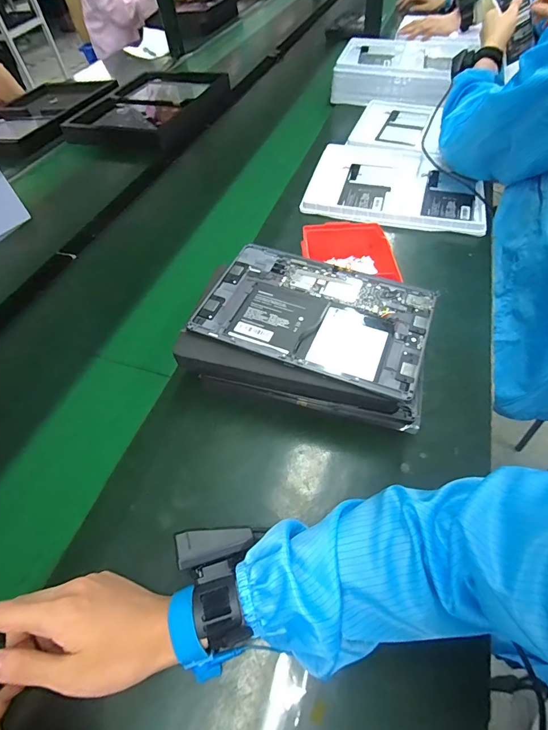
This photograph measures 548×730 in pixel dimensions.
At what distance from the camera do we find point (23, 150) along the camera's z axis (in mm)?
1017

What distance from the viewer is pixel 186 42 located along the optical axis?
5.363 ft

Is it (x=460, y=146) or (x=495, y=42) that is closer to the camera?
(x=460, y=146)

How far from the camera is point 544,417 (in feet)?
2.766

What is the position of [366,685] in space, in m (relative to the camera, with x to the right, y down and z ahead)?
(0.075, 0.258, 0.302)

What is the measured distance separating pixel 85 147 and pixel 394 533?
118.2 centimetres

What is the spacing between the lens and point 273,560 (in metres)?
0.295

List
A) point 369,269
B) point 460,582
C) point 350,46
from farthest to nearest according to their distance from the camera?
point 350,46
point 369,269
point 460,582

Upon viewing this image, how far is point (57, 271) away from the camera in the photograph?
0.650 meters

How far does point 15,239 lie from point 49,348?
622mm

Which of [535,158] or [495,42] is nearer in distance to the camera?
[535,158]

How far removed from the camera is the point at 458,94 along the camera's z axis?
76.0 centimetres

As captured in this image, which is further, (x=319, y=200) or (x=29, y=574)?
(x=319, y=200)

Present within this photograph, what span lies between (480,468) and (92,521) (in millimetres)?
413

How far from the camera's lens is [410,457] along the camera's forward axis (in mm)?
412

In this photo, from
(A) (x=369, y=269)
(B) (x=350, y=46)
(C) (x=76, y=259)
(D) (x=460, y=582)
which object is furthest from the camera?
(B) (x=350, y=46)

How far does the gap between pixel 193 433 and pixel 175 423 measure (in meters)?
0.025

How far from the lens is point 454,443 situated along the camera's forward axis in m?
0.426

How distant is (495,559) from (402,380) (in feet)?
0.588

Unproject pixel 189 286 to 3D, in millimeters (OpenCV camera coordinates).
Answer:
(-132, -122, 588)

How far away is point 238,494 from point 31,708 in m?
0.230

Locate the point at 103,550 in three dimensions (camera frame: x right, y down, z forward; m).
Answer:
(-0.163, 0.177, 0.360)

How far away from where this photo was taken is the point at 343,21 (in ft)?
5.242
